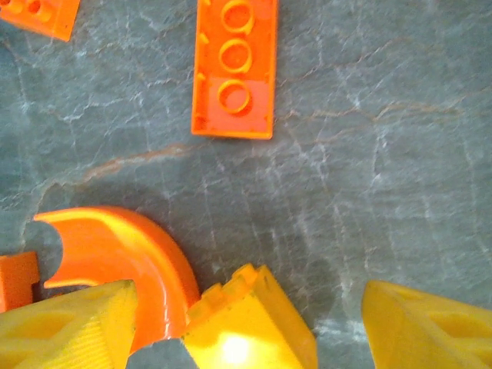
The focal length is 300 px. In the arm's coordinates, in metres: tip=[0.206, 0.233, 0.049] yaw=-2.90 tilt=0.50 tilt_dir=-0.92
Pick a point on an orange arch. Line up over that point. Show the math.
Orange arch: at (115, 246)
Spot straight below the gripper: (255, 286)
Error right in the image ≈ -0.065 m
Error up in the image ≈ 0.007 m
Image right, in the arm's axes = (cos(yaw), sin(yaw)) = (cos(-2.90), sin(-2.90)) = (-0.971, -0.239)
Image up, in the arm's axes = (-sin(yaw), cos(yaw)) = (0.239, -0.971)
Move = error right × image right + error up × image up = -0.065 × (-0.971, -0.239) + 0.007 × (0.239, -0.971) = (0.065, 0.009) m
Goal = tip + move = (0.206, 0.233) + (0.065, 0.009) = (0.271, 0.242) m
Distance to move = √(0.065² + 0.009²) = 0.066 m
Already lined up (within 0.02 m)? 0.066 ≥ 0.02, so no
